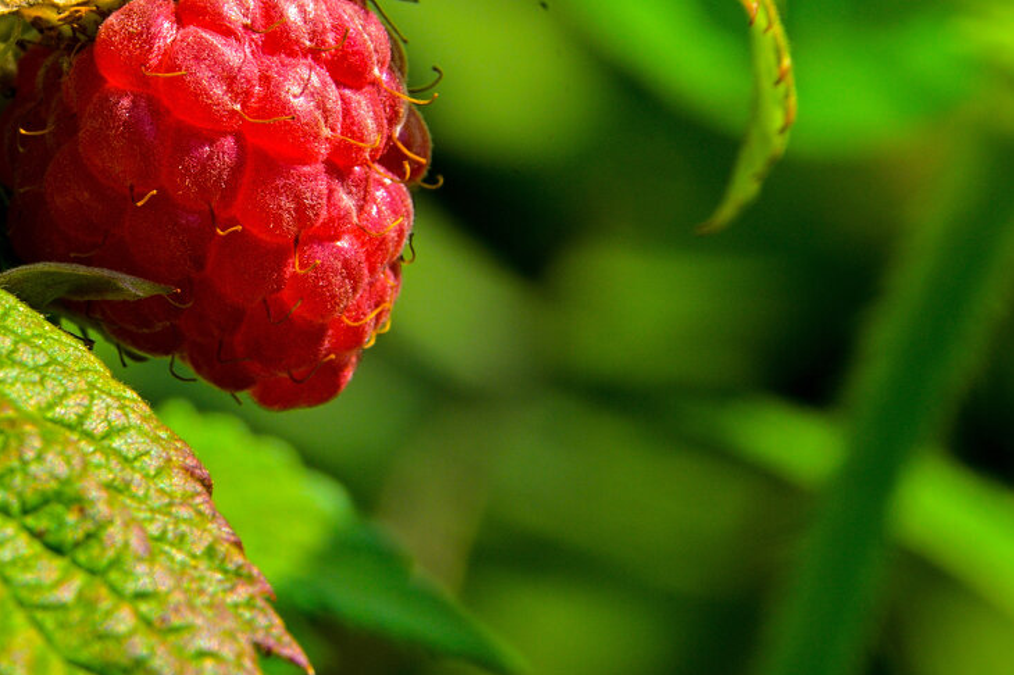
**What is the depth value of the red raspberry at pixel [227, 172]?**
5 inches.

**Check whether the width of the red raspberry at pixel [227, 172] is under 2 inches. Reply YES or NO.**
YES.

